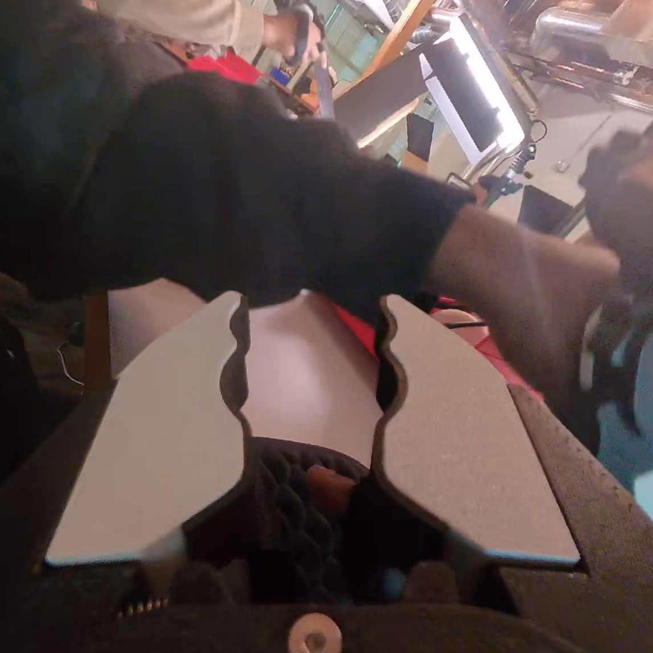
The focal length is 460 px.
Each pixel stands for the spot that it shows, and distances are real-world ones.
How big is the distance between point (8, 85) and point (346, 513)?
247 millimetres

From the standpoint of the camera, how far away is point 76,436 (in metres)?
0.079

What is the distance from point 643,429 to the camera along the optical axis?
0.471 feet

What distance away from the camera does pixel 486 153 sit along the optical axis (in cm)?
93.5

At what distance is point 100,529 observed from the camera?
0.064 metres

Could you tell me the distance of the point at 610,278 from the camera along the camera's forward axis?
15.7cm

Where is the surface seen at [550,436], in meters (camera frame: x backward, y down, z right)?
(-0.082, 0.019, 0.040)

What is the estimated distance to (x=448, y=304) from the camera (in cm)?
45.8

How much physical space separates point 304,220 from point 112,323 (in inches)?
4.89

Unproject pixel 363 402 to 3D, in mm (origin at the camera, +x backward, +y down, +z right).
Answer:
(-357, 59, 29)

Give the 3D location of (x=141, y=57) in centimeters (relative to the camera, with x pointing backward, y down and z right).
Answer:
(-22.2, -13.1, -9.0)

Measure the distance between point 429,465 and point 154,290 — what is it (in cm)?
26.7

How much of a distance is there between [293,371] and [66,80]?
21.0 centimetres

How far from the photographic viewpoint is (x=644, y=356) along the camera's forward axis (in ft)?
0.445

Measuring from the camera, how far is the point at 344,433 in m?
0.302

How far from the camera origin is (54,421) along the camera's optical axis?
0.726 feet
